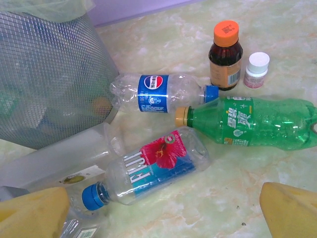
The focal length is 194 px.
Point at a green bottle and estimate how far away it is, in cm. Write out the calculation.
Location: (252, 121)
Edges: (247, 145), (248, 97)
Span in the image = √((248 − 247)² + (145 − 97)²) = 48 px
Physical span ≈ 5.6 cm
Distance = focal length × physical span ÷ span in the image = 194 × 5.6 ÷ 48 = 22.6 cm
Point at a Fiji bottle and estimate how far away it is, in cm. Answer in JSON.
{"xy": [154, 168], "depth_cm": 22.0}
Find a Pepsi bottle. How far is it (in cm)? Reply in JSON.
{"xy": [163, 92], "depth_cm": 26.5}
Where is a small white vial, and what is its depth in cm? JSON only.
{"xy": [257, 70], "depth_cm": 25.7}
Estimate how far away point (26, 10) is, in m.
0.160
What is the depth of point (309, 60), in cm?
29.1
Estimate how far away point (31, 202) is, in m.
0.076
